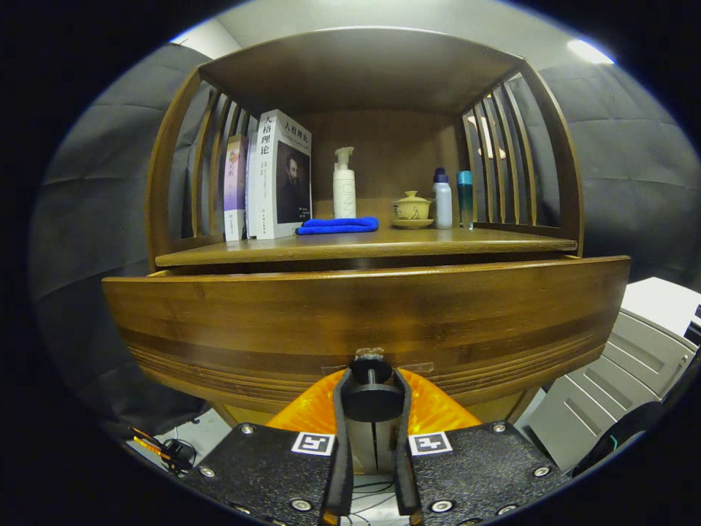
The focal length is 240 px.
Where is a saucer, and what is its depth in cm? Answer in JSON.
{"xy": [412, 224], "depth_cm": 43.5}
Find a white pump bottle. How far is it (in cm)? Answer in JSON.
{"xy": [344, 184], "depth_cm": 42.6}
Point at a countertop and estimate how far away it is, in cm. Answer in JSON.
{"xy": [366, 247], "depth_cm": 21.7}
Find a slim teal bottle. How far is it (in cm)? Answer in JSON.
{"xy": [465, 197], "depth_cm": 45.5}
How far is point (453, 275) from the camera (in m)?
0.13
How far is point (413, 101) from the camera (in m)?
0.42
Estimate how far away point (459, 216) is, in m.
0.48
